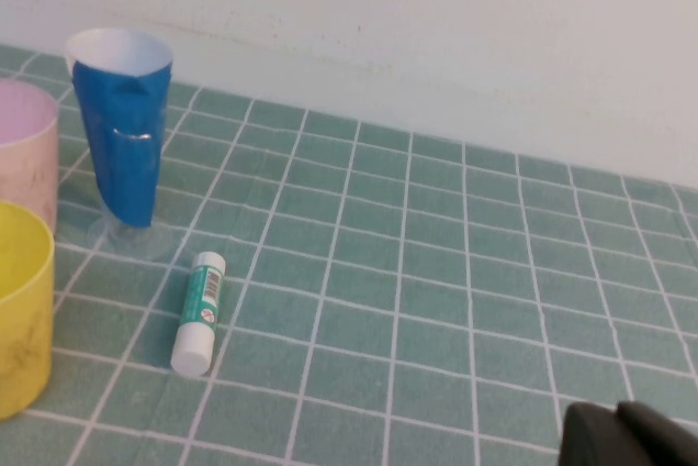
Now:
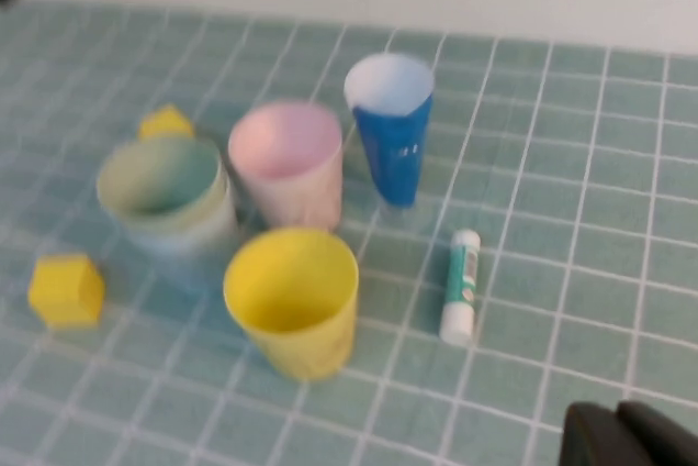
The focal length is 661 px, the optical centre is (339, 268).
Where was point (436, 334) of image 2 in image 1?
[166, 366]
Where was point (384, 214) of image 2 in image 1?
[112, 239]
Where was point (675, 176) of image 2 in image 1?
[421, 226]
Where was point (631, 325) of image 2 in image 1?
[387, 355]
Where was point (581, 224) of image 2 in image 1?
[334, 261]
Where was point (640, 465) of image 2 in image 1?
on the gripper
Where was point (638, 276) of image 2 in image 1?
[391, 309]
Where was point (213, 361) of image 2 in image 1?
out of view
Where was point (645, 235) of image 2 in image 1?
[397, 273]
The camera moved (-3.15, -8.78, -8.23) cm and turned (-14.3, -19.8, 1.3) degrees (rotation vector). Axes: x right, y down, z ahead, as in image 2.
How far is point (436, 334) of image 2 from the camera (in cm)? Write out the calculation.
Same point in image 1: (166, 366)
Lens distortion: small
Without the rotation = (166, 366) rotated by (14.3, 19.8, -1.3) degrees = (400, 199)
Disparity in y = 199 - 334 = -135 px
Pixels from centre = 199 - 268 = -69 px
Depth = (focal length * move down - pixels from centre * move ahead) / disparity = (661 * (-8.78) - (-69) * (-8.23)) / (-135) = (-5803.58 - 567.87) / (-135) = -6371.45 / (-135) = 47.2 cm
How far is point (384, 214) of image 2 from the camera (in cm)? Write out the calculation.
Same point in image 1: (112, 239)
Lens distortion: small
Without the rotation = (112, 239) rotated by (14.3, 19.8, -1.3) degrees = (343, 76)
Disparity in y = 76 - 214 = -138 px
Pixels from centre = 76 - 268 = -192 px
Depth = (focal length * move down - pixels from centre * move ahead) / disparity = (661 * (-8.78) - (-192) * (-8.23)) / (-138) = (-5803.58 - 1580.16) / (-138) = -7383.74 / (-138) = 53.5 cm
